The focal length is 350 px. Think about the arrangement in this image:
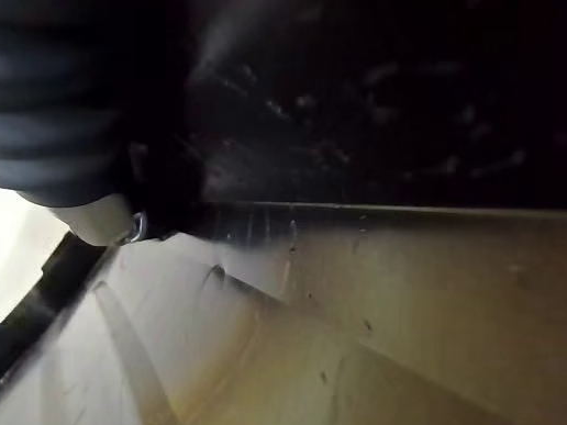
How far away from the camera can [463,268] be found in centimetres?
4.1

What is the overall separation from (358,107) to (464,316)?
0.030 m

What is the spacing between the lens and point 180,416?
6.3 centimetres

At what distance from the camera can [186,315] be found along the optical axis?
7.9 cm

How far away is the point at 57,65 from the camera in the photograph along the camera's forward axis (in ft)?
0.159

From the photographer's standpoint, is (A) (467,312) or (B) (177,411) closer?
(A) (467,312)

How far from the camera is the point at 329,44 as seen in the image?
0.046 m

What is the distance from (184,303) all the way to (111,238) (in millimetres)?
23

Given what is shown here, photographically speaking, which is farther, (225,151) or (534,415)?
(225,151)

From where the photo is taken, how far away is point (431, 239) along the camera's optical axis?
4.5cm

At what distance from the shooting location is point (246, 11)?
0.166 ft

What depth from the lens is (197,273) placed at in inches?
3.22

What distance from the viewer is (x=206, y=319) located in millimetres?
73

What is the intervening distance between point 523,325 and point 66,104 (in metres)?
0.066

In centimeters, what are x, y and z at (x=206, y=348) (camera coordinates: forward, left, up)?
(6.9, 1.5, -2.7)

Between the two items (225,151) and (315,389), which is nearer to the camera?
(315,389)

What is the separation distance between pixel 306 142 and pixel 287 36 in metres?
0.015

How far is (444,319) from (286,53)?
41mm

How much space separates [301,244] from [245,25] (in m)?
0.035

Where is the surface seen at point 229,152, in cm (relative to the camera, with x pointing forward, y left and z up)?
(6.7, 1.0, 1.2)

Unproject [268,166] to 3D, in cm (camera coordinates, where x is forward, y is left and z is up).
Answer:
(6.4, 0.3, 0.9)
